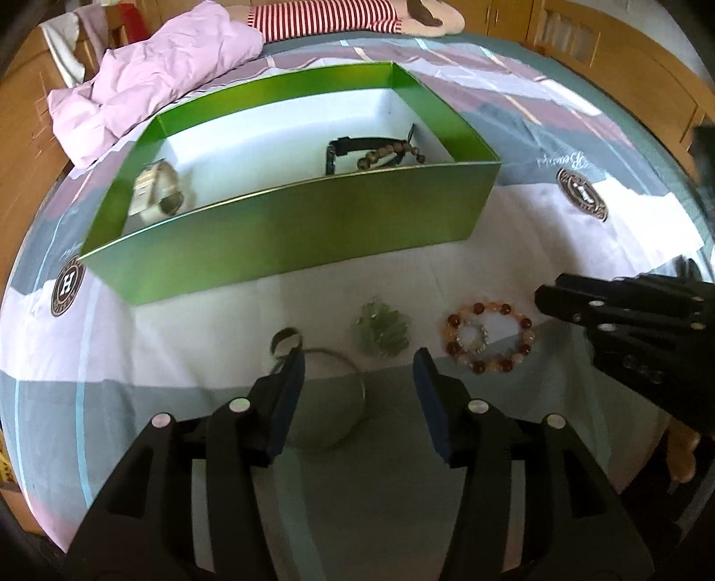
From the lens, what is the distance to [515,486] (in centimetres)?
10.7

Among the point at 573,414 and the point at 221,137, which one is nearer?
the point at 573,414

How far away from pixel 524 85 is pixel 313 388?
69.4 centimetres

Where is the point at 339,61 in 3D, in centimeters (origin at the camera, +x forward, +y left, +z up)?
(38.8, 3.3, 41.4)

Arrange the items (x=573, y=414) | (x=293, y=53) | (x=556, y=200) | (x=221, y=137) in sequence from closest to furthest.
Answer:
(x=573, y=414) → (x=556, y=200) → (x=221, y=137) → (x=293, y=53)

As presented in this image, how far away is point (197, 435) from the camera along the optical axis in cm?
6.5

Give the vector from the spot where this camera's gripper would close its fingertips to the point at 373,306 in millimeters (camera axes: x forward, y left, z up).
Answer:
(37, -10, 21)

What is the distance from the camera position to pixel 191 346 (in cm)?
15.5

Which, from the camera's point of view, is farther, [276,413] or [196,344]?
[196,344]

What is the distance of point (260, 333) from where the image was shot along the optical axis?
6.30 inches

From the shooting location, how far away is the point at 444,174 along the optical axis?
0.132m

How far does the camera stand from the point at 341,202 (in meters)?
0.136

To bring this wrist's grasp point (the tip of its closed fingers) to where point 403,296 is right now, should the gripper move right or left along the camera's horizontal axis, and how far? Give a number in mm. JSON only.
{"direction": "right", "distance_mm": 29}

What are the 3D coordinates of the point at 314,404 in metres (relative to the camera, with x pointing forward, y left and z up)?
(0.140, 0.024, -0.066)

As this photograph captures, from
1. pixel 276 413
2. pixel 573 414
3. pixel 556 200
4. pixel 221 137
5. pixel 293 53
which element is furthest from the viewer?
pixel 293 53

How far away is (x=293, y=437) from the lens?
0.427 feet

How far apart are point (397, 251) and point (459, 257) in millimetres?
45

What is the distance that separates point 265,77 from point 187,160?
5.17 inches

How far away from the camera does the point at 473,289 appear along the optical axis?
172 millimetres

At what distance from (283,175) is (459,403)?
227 millimetres

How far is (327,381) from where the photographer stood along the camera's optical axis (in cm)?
14.6

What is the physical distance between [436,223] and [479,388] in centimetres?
10.6

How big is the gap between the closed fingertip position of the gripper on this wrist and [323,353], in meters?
0.031

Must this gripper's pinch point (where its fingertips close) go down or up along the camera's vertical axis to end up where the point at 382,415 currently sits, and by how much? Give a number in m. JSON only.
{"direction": "down", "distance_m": 0.037}

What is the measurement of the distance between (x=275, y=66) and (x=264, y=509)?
0.668 metres

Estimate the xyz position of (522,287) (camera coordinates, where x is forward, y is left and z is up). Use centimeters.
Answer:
(17.3, -11.9, -0.3)

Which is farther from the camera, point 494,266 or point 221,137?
point 221,137
